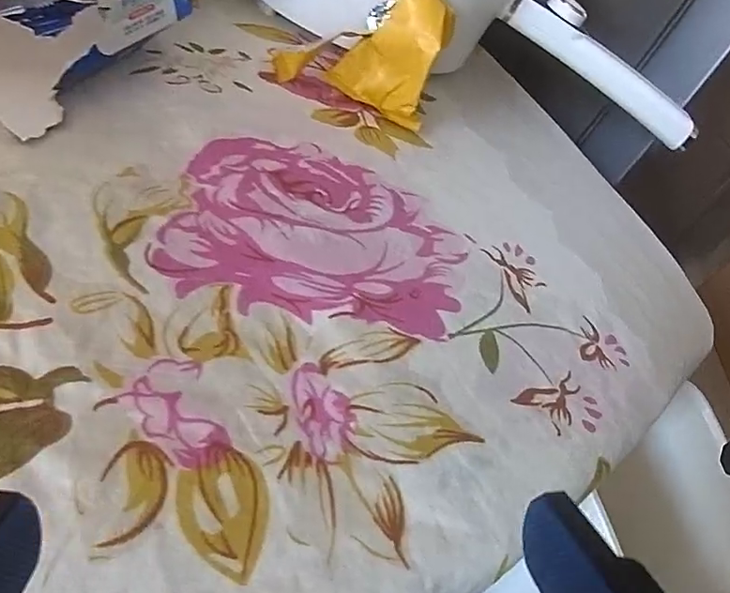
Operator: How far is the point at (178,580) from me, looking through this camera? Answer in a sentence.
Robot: The point at (178,580) sits about 16.6 centimeters away.
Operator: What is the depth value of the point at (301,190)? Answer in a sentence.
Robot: I'd estimate 30.4 centimeters.
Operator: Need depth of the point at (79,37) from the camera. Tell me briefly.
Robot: Depth: 23.8 centimeters.
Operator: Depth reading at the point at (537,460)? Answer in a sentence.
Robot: The point at (537,460) sits about 26.2 centimeters away.
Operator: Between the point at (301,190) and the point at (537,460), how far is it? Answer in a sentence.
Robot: It comes to 18.3 centimeters.
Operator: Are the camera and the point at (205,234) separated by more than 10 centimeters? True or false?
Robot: true
